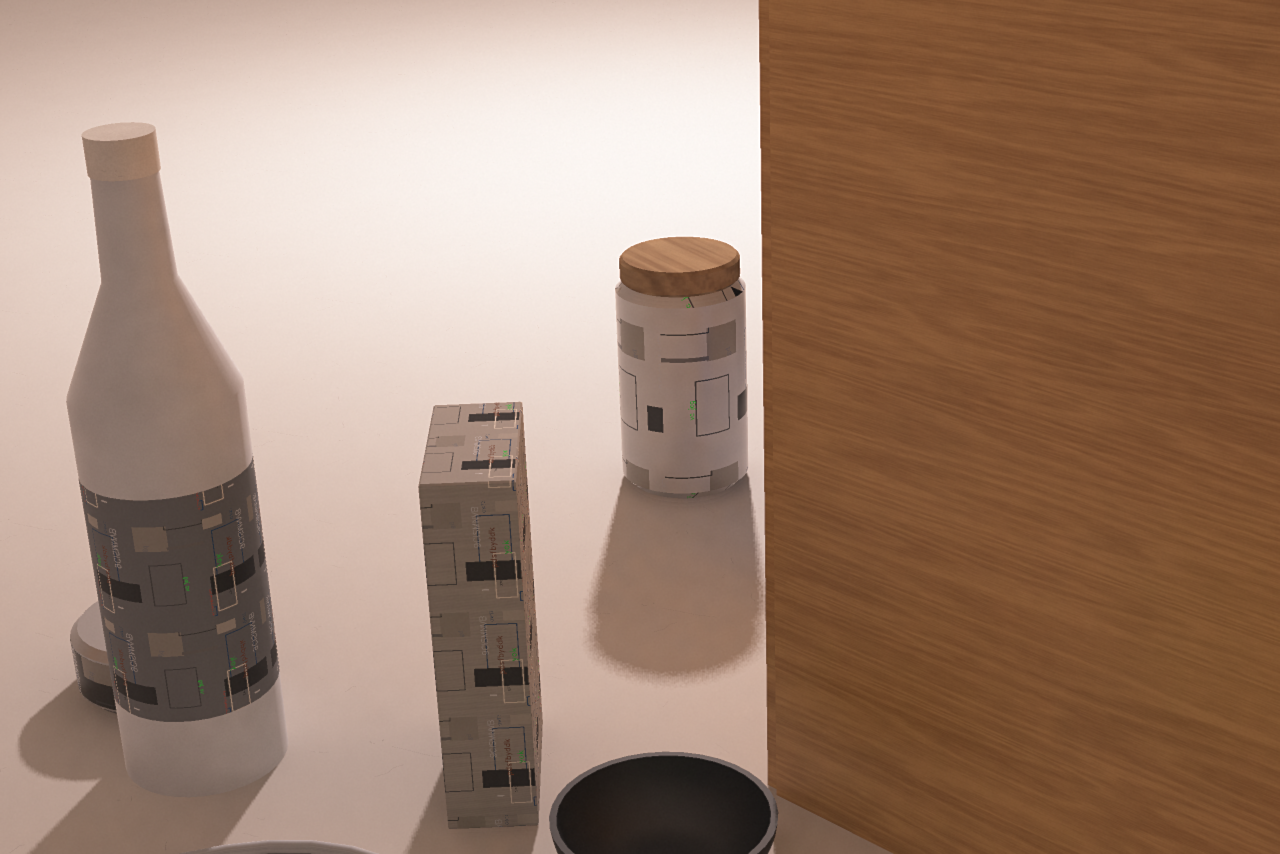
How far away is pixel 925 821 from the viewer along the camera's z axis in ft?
2.680

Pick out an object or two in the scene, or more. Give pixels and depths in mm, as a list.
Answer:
- box [483,613]: 822 mm

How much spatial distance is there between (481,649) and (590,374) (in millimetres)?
547

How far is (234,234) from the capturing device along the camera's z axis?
169.0 cm

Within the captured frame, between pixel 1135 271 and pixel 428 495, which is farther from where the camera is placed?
pixel 428 495

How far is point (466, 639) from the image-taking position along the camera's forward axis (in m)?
0.827

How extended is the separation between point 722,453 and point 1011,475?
0.441 m

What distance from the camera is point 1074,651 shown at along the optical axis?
732 mm

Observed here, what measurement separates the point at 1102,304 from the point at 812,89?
0.465 ft

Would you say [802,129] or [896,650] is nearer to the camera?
[802,129]

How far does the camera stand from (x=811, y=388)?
0.787 metres

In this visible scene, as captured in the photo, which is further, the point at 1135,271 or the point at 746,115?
the point at 746,115

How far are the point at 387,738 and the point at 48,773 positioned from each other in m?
0.158

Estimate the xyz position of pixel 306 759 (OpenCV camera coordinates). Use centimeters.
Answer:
(-15.7, 15.6, 92.1)

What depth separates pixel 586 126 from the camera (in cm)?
198.7

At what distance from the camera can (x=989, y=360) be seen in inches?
28.27

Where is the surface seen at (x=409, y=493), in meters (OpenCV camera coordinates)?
(-0.140, 0.040, 1.190)

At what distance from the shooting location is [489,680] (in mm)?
835
